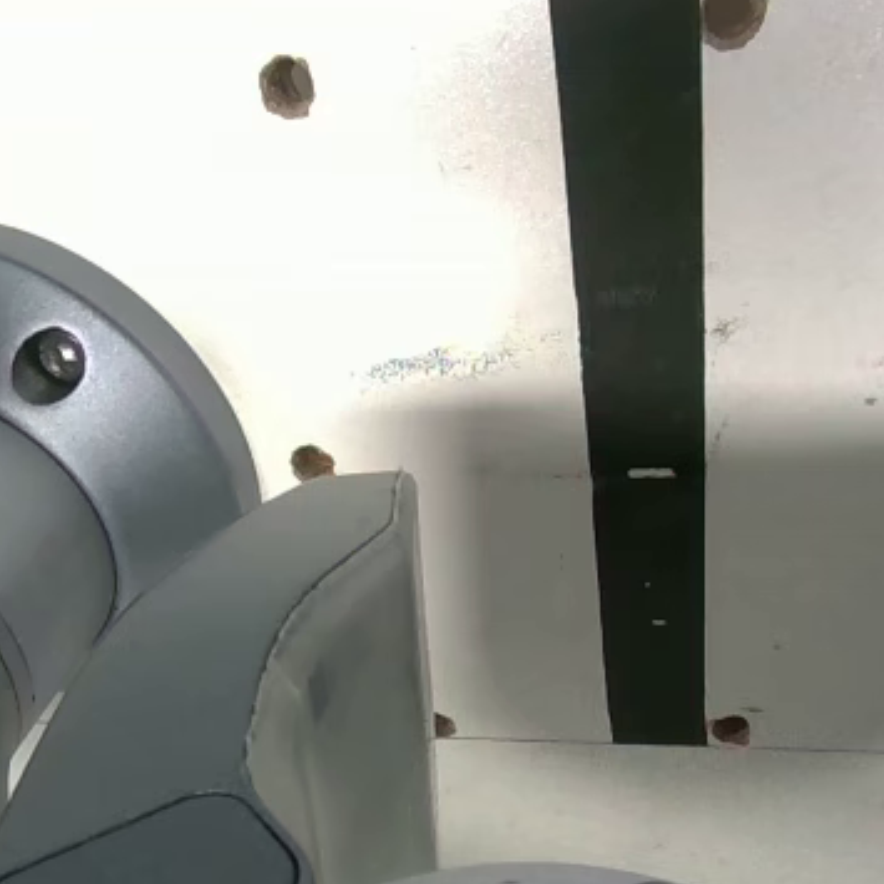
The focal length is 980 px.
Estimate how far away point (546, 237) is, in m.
0.153
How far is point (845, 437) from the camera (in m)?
0.163
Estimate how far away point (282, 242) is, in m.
0.162
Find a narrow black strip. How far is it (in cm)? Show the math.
Pixel: (636, 347)
Endpoints: (580, 360), (702, 358)
Size in the image = sqrt((702 - 580)^2 + (360 - 358)^2) = 122 px
True size: about 2.0 cm
Distance = focal length * true size / size in the image = 980 * 2.0 / 122 = 16.1 cm
